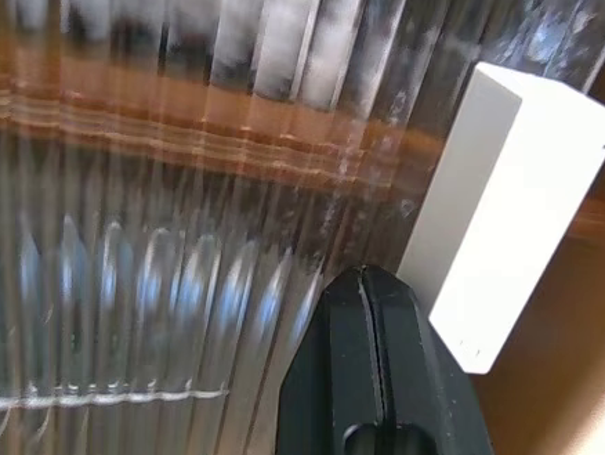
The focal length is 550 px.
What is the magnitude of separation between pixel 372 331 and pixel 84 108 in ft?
0.198

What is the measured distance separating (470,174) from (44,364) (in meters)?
0.097

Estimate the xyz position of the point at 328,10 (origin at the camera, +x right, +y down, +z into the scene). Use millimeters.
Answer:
(4, -36, 91)

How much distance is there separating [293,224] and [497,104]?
0.149 ft

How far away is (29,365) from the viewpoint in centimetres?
11.8

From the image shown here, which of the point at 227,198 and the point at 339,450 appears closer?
the point at 339,450

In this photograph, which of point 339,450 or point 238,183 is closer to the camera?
point 339,450

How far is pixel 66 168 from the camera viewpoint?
0.321 feet

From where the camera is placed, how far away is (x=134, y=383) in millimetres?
124

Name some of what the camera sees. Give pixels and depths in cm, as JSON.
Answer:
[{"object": "white block handle", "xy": [511, 213], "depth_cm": 8.3}]

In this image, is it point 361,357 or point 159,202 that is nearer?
point 361,357

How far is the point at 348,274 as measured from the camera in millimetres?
91

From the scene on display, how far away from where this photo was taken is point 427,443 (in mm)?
63

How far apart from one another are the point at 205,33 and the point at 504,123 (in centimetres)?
4.9

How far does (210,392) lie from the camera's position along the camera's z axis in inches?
5.07

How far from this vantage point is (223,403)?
0.132 meters

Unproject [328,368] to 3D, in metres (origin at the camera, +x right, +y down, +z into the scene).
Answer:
(0.003, 0.019, 0.071)

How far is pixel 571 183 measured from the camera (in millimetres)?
83
